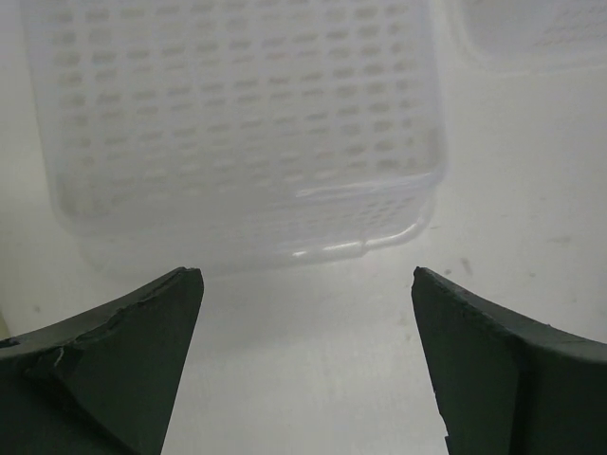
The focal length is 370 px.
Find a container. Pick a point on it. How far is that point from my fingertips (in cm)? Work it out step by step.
Where the fingertips would meet: at (304, 276), depth ≈ 14.9 cm
Container: at (224, 135), depth ≈ 26.8 cm
Ahead = object depth - fingertip depth = 26.8 - 14.9 = 11.9 cm
Right of the fingertips ≈ -5.7 cm
Down from the fingertips ≈ -8.7 cm
Straight-line distance = sqrt(ahead^2 + right^2 + down^2) = sqrt(11.9^2 + (-5.7)^2 + (-8.7)^2) = 15.8 cm
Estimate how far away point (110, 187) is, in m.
0.261
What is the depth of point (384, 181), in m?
0.284
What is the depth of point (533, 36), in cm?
26.8
